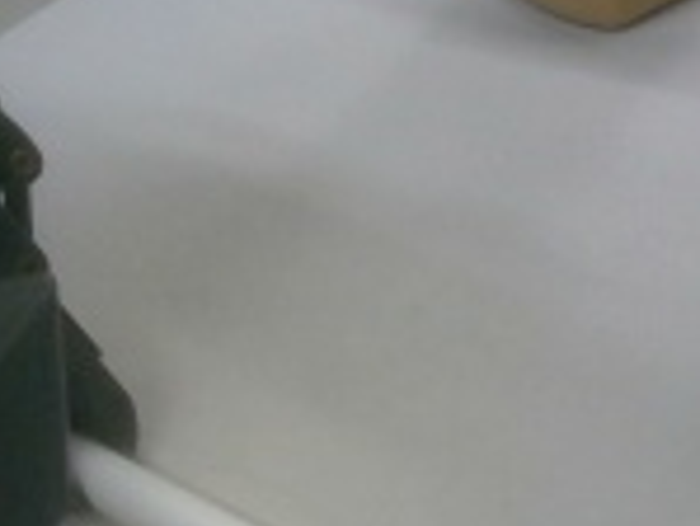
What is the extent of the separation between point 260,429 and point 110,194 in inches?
4.47

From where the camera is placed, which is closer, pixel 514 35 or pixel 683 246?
pixel 683 246

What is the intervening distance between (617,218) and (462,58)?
0.091 metres

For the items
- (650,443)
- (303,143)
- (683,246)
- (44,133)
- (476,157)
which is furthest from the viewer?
(44,133)

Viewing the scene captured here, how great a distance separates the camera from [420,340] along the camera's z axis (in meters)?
0.239

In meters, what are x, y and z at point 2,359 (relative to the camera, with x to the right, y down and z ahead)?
(-0.028, 0.008, 0.080)

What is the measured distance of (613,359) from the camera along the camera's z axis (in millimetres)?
222

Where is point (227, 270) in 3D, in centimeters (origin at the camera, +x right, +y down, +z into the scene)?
(-3.3, 0.2, 27.3)

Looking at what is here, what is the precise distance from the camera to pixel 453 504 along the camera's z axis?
0.671 feet

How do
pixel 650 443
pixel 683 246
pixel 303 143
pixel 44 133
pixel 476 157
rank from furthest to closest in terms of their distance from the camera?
pixel 44 133
pixel 303 143
pixel 476 157
pixel 683 246
pixel 650 443

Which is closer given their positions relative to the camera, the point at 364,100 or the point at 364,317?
the point at 364,317

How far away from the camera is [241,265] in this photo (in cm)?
27.3

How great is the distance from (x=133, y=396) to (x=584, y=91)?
15.2cm

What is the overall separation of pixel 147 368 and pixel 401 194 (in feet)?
0.271

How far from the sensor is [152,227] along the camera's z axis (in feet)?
0.966

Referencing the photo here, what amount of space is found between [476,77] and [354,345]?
10.9 centimetres

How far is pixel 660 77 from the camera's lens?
0.291m

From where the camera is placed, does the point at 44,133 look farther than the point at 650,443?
Yes

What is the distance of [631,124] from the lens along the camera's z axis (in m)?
0.279

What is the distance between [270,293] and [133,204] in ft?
0.217

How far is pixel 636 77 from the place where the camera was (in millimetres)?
294

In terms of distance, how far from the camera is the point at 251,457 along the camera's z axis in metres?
0.224

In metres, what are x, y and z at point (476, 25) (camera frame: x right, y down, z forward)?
(0.041, -0.077, 0.333)
